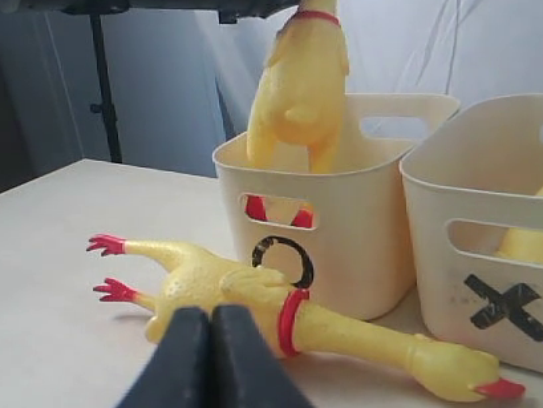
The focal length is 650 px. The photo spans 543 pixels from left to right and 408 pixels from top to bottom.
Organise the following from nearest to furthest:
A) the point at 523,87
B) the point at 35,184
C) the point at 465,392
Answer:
the point at 465,392 < the point at 523,87 < the point at 35,184

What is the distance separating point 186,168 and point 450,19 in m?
0.820

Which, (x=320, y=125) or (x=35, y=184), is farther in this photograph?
(x=35, y=184)

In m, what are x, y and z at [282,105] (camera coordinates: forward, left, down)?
(0.583, -0.009, -0.088)

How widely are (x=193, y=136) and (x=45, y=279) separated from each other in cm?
77.5

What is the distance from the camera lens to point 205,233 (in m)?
0.784

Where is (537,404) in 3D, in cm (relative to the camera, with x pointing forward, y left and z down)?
(46.8, -17.7, 13.4)

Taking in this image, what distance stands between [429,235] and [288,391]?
1.381ft

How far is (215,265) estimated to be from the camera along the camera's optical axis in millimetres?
524

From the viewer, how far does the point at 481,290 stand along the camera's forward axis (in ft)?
1.594

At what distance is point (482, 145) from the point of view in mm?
638

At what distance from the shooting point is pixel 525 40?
2.543ft

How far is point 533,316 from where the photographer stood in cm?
47.3

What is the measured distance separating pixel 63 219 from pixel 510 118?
576 millimetres

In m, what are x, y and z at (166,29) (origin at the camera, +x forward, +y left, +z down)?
(1.369, 0.223, -0.371)

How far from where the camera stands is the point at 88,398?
523 millimetres

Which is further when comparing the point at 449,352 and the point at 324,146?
the point at 324,146

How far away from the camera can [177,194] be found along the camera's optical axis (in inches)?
35.86

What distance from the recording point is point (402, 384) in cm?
49.9

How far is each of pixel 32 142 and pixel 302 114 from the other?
1779mm

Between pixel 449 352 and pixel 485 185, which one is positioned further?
pixel 485 185

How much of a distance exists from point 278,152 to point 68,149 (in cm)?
151.7

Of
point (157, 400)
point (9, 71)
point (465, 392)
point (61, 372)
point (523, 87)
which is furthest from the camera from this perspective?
point (9, 71)
